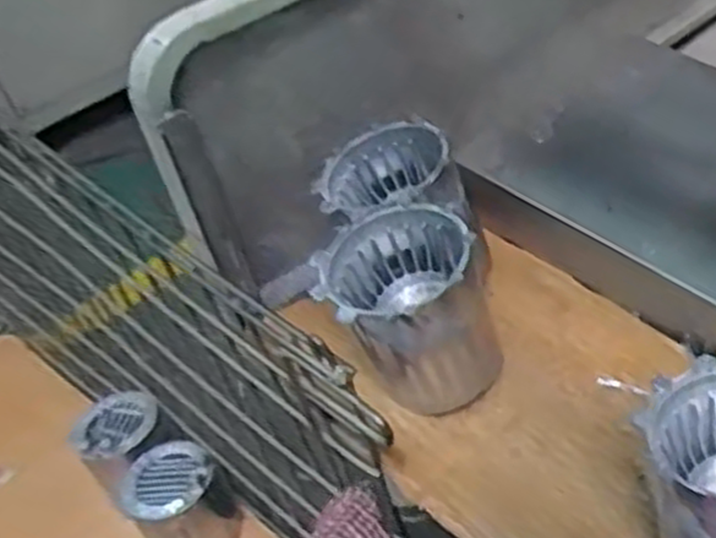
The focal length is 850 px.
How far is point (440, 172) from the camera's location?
58.2 cm

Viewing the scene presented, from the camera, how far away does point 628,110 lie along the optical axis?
2.313 ft

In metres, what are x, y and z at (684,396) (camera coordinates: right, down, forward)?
(0.178, 0.071, 0.441)

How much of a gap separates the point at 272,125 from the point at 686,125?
33.4 cm

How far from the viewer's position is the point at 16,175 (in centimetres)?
102.6

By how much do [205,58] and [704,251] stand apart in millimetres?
362

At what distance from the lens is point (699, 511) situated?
390mm

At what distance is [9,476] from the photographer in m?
1.19

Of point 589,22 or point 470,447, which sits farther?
point 589,22

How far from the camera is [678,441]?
0.44m

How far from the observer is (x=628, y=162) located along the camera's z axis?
659mm

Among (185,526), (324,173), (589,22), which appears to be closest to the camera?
(324,173)

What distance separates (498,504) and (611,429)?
93mm

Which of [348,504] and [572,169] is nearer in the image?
[348,504]

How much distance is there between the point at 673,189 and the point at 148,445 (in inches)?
24.86

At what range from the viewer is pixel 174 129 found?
582 mm

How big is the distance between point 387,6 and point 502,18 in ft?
0.51

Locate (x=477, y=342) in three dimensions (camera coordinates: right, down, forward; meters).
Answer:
(0.081, 0.049, 0.565)

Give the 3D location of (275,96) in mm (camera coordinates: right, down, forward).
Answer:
(-52, -120, 617)

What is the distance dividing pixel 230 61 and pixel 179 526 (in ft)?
1.75

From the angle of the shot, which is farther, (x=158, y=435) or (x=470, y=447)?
(x=158, y=435)

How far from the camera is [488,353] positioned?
576mm

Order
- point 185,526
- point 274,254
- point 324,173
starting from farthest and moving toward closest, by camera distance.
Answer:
point 185,526 > point 274,254 > point 324,173
